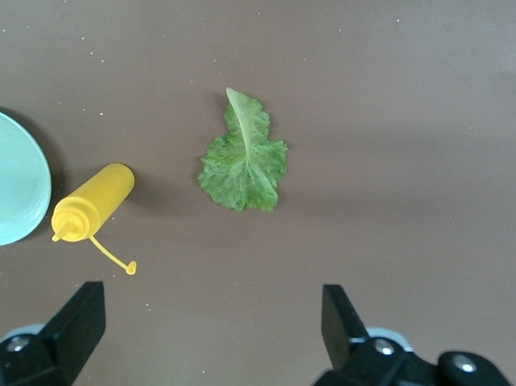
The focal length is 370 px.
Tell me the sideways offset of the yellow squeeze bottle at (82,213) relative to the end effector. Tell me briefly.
My estimate is 5.7 inches to the left.

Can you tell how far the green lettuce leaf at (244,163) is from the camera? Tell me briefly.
Looks like 19.0 inches.

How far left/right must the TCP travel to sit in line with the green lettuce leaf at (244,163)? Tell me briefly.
About 0.7 inches to the right.

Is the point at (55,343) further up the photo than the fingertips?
No.

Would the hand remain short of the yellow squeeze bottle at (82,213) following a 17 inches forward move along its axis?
no

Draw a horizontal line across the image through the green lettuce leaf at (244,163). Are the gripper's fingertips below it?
Yes.

